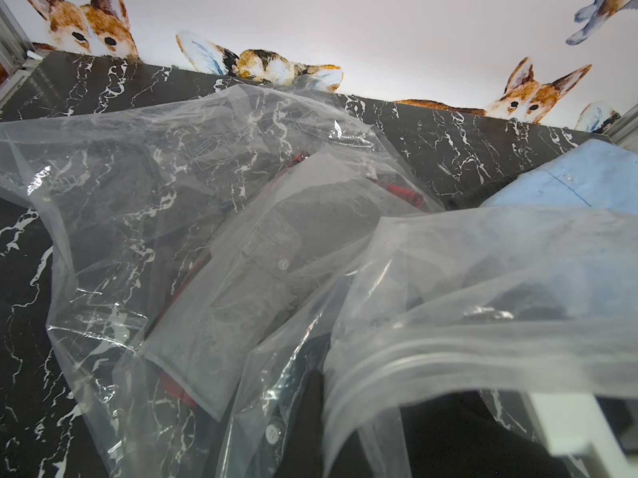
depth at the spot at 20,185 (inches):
12.6
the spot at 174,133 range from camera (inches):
15.4
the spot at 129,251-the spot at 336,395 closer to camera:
spot at 336,395
